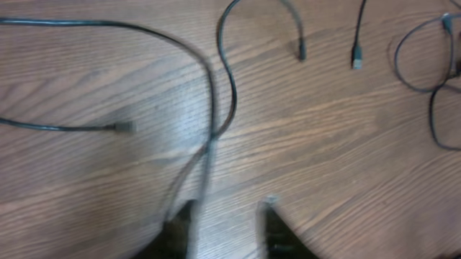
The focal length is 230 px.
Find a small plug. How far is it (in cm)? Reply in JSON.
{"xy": [356, 50], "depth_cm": 40.4}
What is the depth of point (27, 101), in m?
0.26
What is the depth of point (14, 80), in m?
0.26
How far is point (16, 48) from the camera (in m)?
0.26
